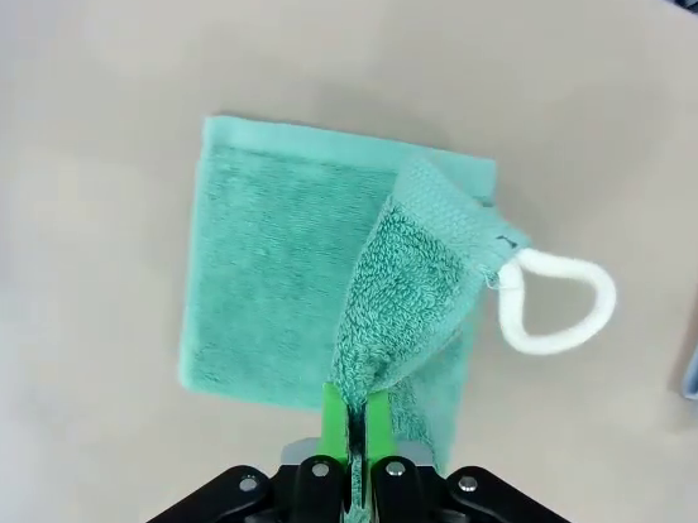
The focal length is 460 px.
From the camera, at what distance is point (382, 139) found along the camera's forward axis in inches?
10.30

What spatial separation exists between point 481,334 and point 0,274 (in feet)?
1.20

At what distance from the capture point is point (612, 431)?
32.2 cm

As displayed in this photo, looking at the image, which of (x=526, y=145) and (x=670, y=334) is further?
(x=670, y=334)

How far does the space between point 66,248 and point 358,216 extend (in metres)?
0.21

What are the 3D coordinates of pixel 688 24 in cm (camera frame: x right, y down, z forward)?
(24.4, -17.5, 23.4)

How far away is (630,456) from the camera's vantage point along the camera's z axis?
331 mm

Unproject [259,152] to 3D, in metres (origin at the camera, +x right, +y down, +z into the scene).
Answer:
(-0.053, -0.065, 0.264)

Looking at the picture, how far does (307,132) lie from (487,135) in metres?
0.11

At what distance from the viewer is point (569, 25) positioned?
241 mm

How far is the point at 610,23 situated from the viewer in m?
0.24

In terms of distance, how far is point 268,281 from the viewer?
0.936 ft

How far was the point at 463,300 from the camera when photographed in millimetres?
134

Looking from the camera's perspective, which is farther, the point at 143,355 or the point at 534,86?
the point at 143,355

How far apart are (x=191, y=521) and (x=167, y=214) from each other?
23.0cm

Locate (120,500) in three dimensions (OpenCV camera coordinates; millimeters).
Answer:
(-215, 221, 350)

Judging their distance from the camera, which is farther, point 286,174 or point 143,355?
point 143,355

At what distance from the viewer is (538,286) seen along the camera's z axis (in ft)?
0.94

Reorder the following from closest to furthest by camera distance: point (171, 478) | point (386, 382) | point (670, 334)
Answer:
1. point (386, 382)
2. point (670, 334)
3. point (171, 478)

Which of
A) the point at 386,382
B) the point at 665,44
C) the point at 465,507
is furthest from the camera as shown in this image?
the point at 665,44

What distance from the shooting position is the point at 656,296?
0.947 ft

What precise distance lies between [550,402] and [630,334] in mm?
80

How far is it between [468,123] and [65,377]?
0.35 m
